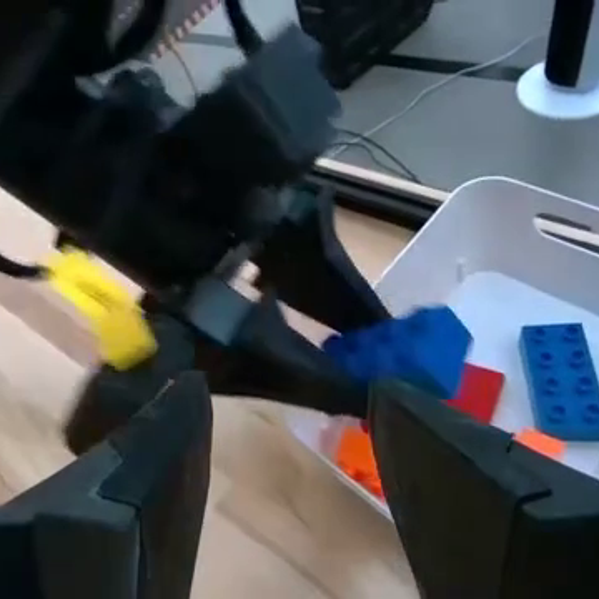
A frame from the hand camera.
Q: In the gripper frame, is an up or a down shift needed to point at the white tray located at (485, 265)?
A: Down.
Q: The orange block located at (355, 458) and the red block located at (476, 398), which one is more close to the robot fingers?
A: The orange block.
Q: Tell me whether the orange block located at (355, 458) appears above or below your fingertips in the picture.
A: Below.
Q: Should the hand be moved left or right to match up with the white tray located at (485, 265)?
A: Right.
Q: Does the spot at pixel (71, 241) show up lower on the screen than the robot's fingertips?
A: No.
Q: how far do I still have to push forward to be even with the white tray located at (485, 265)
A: Approx. 256 mm.
